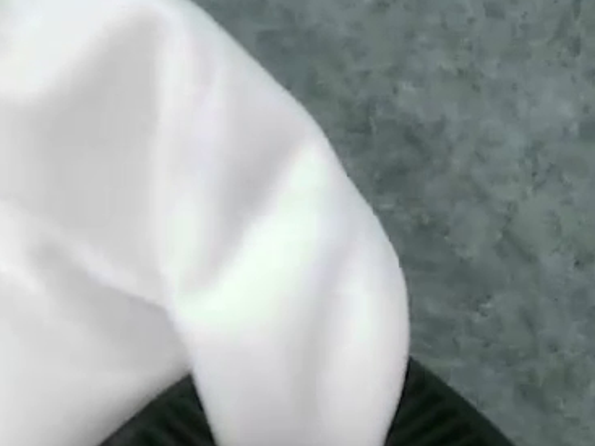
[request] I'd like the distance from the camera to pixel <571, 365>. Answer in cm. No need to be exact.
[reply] approx. 13cm
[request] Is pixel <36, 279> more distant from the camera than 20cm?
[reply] no
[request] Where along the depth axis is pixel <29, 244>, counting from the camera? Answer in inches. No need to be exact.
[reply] approx. 5in
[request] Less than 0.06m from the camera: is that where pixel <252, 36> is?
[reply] no
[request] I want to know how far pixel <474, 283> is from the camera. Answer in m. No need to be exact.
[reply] approx. 0.13m
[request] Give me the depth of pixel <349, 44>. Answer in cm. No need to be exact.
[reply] approx. 12cm
